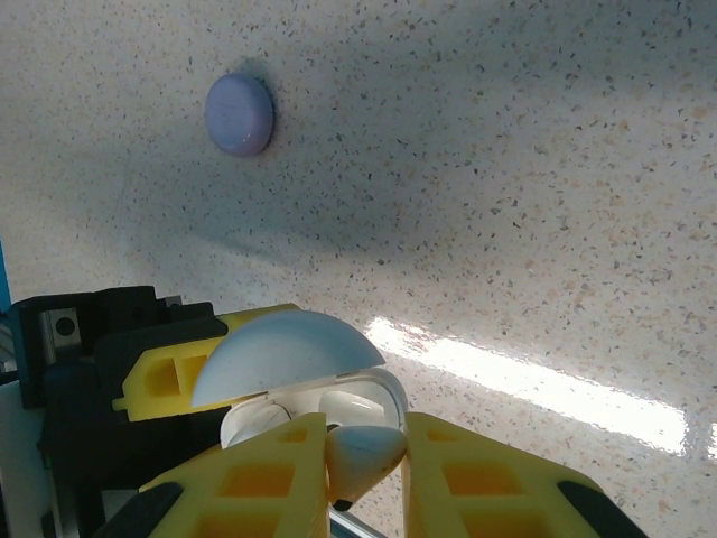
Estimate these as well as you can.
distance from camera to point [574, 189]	18.9 centimeters
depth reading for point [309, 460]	7.0 centimeters
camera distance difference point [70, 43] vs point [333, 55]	13.7 centimeters
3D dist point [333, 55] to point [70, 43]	28.5 centimeters
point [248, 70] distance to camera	27.4 centimeters
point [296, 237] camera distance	28.2 centimeters
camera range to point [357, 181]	24.8 centimeters
